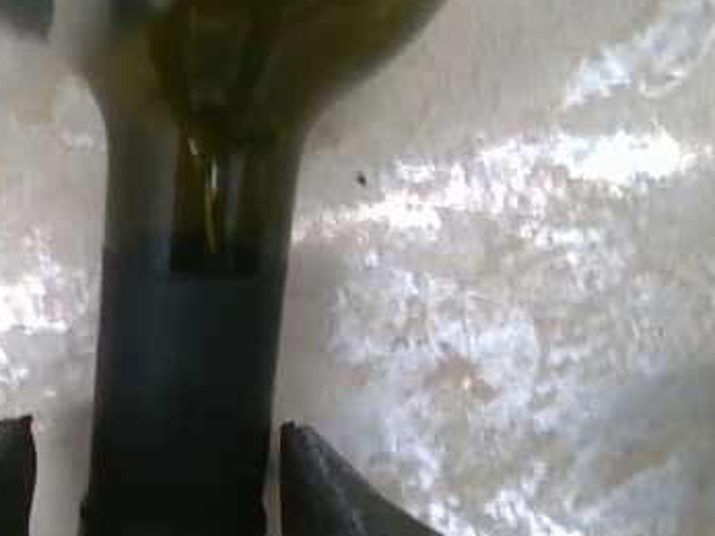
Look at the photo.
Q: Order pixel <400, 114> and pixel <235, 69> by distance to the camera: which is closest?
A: Pixel <235, 69>.
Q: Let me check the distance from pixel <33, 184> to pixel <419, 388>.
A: 80 mm.
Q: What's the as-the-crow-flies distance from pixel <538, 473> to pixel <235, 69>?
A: 93 mm.
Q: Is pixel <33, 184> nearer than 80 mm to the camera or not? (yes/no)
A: No.
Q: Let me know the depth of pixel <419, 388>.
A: 163 mm.
